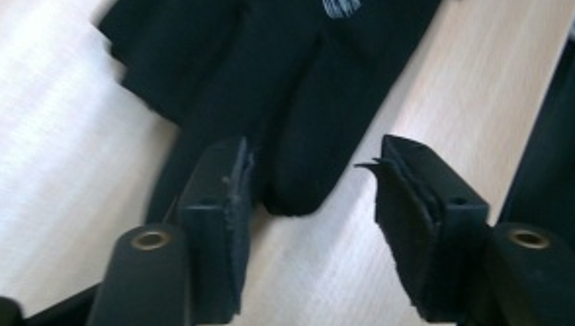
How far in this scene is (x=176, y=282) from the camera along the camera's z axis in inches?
2.49

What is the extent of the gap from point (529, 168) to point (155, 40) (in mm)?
179

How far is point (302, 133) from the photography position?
141mm

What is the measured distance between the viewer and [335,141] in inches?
5.76

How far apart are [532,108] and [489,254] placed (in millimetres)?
153

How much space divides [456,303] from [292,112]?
8.3 centimetres

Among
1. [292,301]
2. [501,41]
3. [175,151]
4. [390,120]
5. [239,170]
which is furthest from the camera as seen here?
[501,41]

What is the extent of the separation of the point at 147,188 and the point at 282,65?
0.212 feet

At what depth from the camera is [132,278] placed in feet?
0.210

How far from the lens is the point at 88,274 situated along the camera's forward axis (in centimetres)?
13.7

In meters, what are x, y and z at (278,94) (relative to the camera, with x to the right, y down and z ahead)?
(-0.003, -0.024, 0.148)

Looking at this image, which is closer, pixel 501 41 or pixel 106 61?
pixel 106 61

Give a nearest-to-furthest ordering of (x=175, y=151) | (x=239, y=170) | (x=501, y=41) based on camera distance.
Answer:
(x=239, y=170), (x=175, y=151), (x=501, y=41)

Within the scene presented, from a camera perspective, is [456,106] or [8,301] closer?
[8,301]

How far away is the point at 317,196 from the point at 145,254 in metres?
0.074

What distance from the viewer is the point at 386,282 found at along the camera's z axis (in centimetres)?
15.7

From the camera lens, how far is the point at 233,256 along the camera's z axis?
8.1 centimetres

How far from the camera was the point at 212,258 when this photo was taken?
7.9cm

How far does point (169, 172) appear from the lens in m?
0.127

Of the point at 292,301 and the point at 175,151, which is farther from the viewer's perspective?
the point at 292,301

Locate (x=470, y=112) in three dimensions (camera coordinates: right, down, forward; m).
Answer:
(0.081, -0.022, 0.188)

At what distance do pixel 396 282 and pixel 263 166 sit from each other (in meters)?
0.070

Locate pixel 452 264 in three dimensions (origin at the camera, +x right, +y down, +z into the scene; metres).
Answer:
(0.031, 0.019, 0.078)
